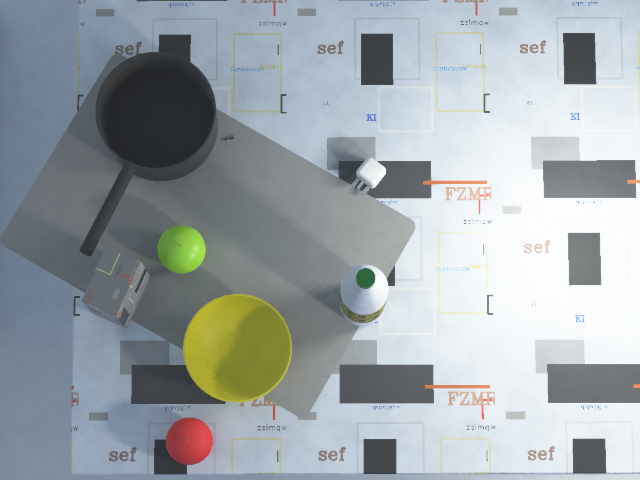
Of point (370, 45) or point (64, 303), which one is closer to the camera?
point (370, 45)

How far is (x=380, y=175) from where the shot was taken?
3329mm

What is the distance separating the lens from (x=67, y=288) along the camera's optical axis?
13.644 ft

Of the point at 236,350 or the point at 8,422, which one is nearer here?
the point at 236,350

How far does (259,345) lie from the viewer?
3318 millimetres

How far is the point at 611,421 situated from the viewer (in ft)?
10.826

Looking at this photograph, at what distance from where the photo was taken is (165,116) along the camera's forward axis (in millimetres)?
3383

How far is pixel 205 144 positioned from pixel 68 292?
38.93 inches

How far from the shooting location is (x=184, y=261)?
129.09 inches

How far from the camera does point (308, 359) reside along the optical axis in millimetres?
3318

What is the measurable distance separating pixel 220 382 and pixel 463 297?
432mm

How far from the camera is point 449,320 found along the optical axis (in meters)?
3.328

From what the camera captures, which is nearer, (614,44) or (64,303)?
(614,44)

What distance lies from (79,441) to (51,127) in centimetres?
109.6

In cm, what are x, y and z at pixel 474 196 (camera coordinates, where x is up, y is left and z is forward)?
(7.4, -26.2, 336.3)

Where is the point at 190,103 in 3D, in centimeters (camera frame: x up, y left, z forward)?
(23.3, 22.1, 338.7)

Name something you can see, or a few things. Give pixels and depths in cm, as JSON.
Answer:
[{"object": "charger", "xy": [369, 174], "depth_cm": 332.6}, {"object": "pot", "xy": [152, 124], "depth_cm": 338.1}]

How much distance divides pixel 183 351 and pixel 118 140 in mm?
391
